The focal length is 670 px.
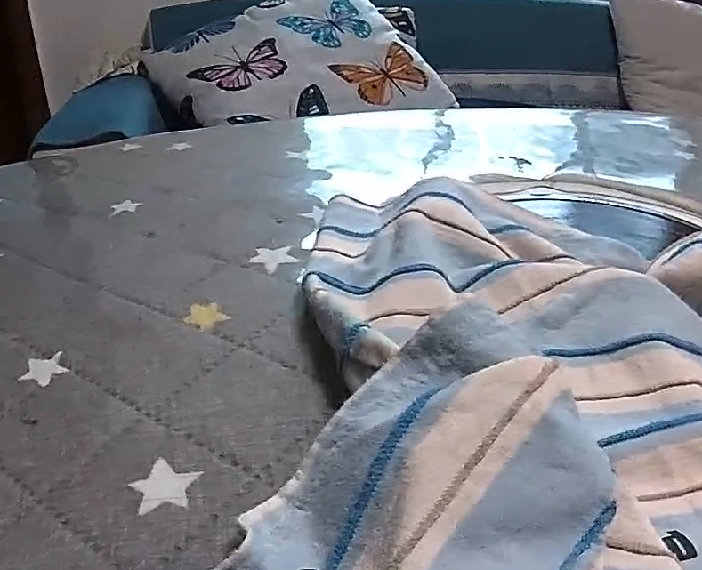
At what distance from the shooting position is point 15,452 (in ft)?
0.719

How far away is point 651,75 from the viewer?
1.854 metres

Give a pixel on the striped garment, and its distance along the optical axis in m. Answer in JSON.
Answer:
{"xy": [673, 426], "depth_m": 0.215}

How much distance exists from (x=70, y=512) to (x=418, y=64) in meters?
1.587

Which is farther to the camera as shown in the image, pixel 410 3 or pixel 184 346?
pixel 410 3

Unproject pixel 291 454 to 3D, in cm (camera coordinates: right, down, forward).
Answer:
(-2.0, 5.7, 21.7)

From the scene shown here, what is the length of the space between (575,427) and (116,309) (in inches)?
8.70

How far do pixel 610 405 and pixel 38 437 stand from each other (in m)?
0.216

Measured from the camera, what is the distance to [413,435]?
18.1 cm

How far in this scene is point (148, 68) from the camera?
157.4 cm

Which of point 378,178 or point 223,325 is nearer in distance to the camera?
point 223,325

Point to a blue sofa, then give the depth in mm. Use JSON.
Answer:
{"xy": [504, 26], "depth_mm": 1851}

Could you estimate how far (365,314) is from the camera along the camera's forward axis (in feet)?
0.923

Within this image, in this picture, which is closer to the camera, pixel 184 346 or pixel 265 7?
pixel 184 346

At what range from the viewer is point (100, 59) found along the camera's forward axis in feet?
6.062

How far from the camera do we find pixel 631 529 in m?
0.164

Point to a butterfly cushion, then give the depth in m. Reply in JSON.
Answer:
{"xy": [299, 52], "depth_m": 1.529}

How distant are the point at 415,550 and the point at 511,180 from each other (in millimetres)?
342

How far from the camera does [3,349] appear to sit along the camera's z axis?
281 mm

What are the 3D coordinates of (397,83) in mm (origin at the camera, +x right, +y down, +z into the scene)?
(118, -495, 1561)
